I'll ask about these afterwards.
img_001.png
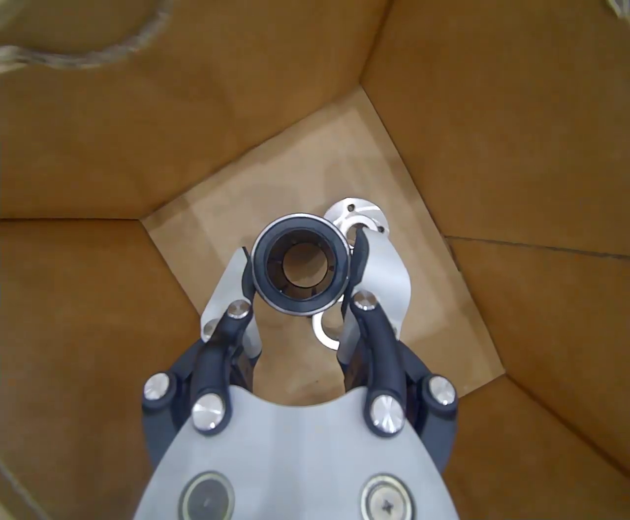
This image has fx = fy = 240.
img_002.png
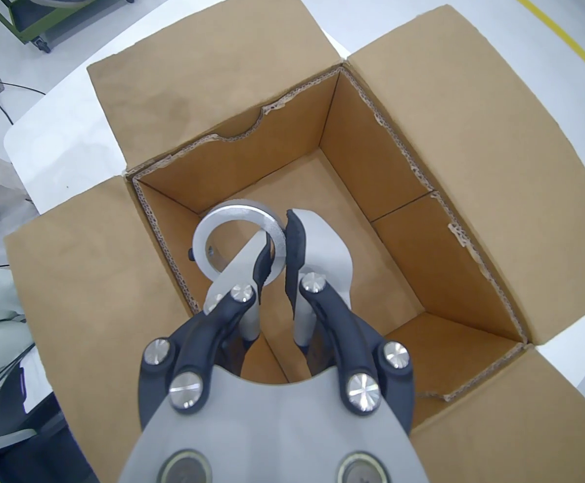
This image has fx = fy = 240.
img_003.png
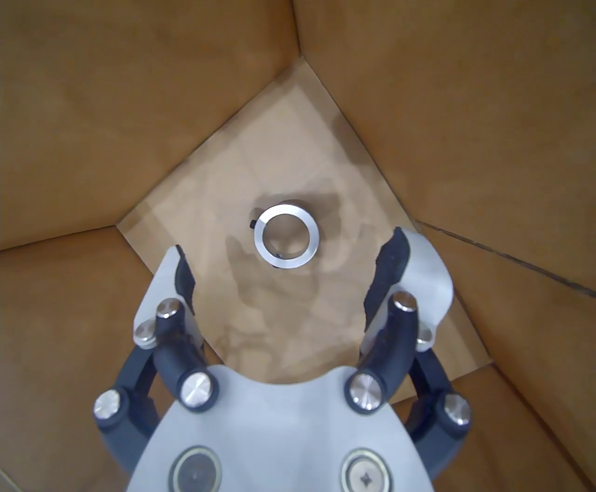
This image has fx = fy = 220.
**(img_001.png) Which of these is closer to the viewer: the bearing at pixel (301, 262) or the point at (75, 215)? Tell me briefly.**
The closer one is the point at (75, 215).

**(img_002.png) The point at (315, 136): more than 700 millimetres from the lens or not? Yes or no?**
no

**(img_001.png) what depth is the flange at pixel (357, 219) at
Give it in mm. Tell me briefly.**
The flange at pixel (357, 219) sits about 178 millimetres away.

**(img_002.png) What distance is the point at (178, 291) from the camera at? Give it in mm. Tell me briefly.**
I'd estimate 186 millimetres.

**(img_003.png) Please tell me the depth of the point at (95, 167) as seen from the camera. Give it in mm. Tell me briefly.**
About 122 millimetres.

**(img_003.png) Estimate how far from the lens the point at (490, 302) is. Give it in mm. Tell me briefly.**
The point at (490, 302) sits about 112 millimetres away.

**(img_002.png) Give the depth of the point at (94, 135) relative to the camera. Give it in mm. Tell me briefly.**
Estimated at 361 millimetres.

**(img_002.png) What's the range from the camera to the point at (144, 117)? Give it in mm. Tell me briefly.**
Looks like 200 millimetres.

